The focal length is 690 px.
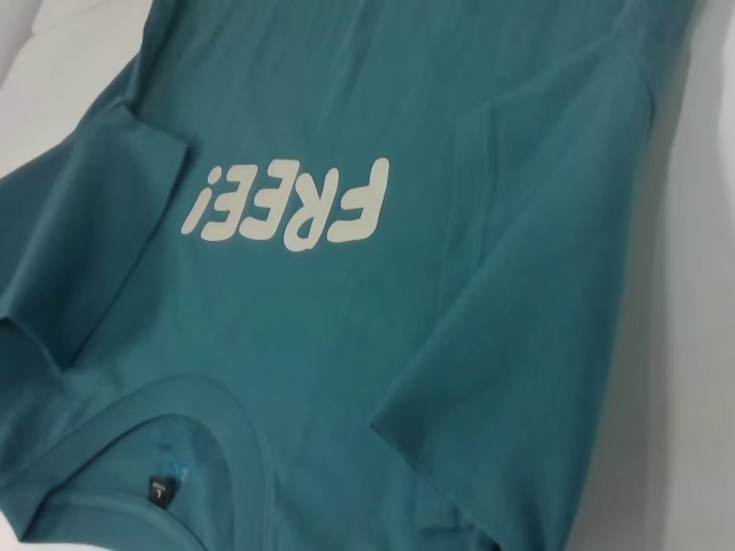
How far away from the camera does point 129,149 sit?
0.500m

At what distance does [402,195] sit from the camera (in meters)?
0.369

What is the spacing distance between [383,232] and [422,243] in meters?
0.025

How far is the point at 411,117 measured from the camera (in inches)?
15.26

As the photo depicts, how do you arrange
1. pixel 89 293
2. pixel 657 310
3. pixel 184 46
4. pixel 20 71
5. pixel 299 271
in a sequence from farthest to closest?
pixel 20 71, pixel 184 46, pixel 89 293, pixel 299 271, pixel 657 310

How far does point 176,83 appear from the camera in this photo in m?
0.560

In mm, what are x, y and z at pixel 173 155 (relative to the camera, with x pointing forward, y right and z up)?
(499, -143, 87)

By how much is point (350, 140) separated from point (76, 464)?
0.831 feet

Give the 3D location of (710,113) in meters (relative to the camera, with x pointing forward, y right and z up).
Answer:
(0.285, 0.136, 0.067)

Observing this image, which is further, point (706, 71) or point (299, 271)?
point (299, 271)

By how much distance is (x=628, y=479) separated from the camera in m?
0.257

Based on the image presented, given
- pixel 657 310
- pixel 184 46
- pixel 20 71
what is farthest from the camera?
pixel 20 71

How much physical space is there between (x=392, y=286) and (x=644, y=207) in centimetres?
12.4

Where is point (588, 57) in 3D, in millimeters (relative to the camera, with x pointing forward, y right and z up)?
(327, 100, 102)

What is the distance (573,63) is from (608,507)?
0.200 metres

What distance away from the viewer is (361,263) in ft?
1.198

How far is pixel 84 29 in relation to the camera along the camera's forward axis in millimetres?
765

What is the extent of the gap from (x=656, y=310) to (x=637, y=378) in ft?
0.090

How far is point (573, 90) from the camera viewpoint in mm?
327

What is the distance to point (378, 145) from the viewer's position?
39.5 centimetres

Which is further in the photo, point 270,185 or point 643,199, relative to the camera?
point 270,185

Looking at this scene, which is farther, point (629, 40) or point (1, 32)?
point (1, 32)
